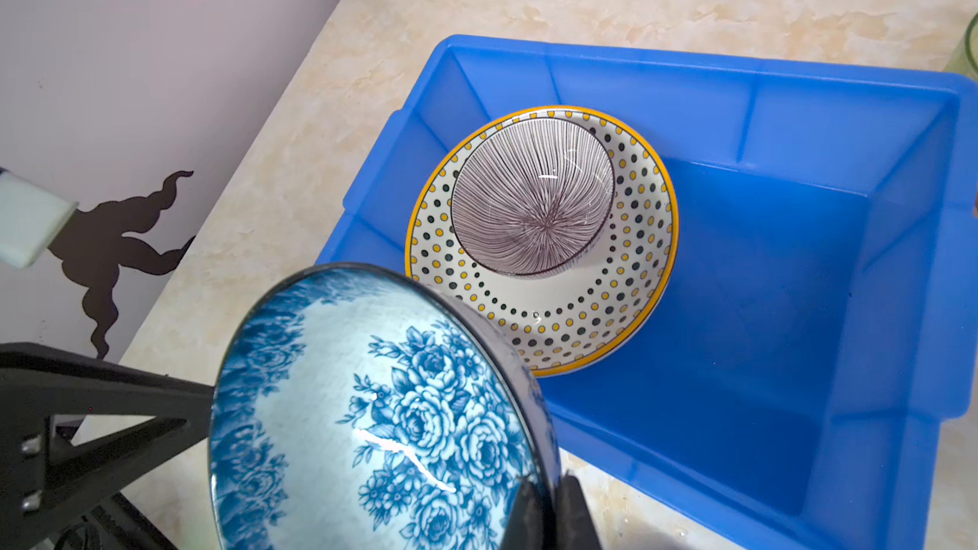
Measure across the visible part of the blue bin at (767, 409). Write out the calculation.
Physical span ≈ 24.3 cm
Opposite edges: (592, 463), (809, 63)
Span in pixels = √((809 − 592)² + (463 − 63)²) = 455 px
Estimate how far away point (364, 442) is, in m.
0.142
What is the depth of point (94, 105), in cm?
45.3
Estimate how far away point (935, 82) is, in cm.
20.7
